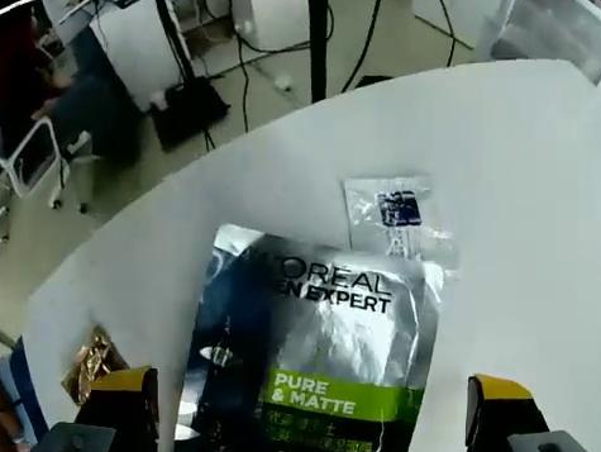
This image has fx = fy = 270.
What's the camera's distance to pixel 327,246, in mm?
132 millimeters

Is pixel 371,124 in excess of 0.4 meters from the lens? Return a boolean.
False

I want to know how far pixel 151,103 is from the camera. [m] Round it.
1.18 meters

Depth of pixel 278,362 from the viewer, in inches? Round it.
4 inches

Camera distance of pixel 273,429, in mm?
95 millimeters

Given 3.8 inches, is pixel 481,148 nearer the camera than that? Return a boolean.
False

